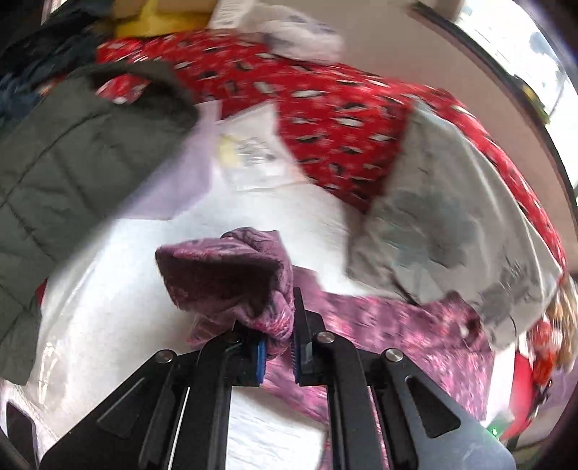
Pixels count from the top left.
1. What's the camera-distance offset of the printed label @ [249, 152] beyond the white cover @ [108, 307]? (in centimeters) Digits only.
18.7
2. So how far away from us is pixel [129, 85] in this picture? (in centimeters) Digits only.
27.0
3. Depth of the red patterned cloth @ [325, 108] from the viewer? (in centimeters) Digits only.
33.6
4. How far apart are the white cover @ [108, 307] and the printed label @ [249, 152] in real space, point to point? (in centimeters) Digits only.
33.1
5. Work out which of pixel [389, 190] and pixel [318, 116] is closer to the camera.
pixel [389, 190]
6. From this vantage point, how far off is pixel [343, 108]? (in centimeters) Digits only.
32.7
